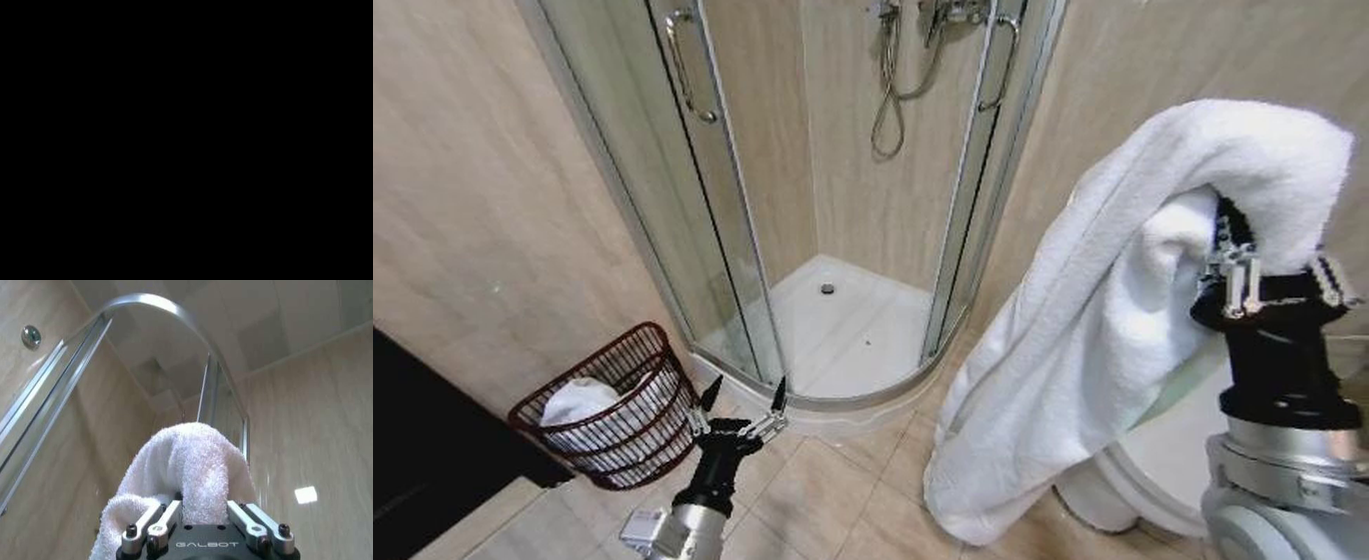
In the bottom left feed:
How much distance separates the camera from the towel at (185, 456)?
0.19 metres
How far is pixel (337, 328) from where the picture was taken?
1.32 metres
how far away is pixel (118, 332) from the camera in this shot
1.63 metres
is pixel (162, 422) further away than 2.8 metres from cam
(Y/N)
N
